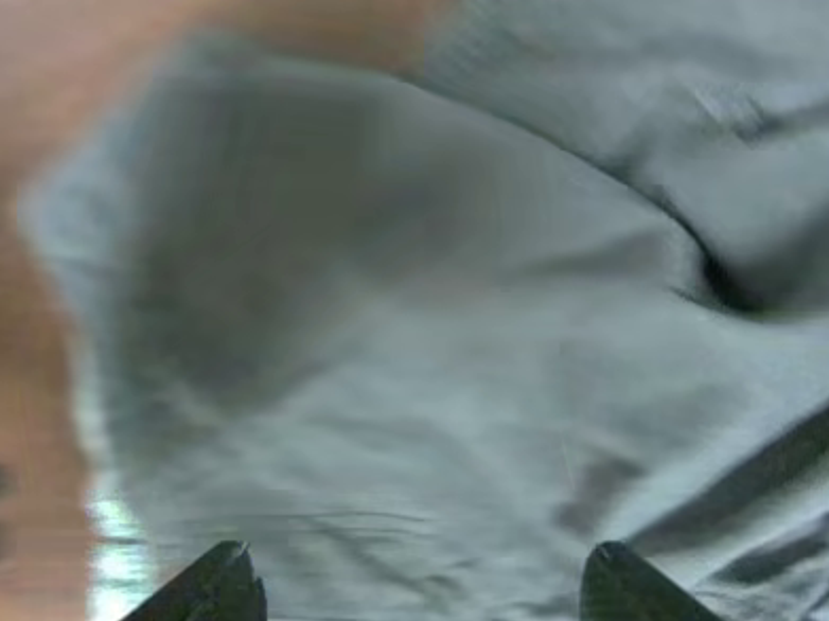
1. How far off is the cloth at (639,282) from the hand's fingertips, in m?
0.177
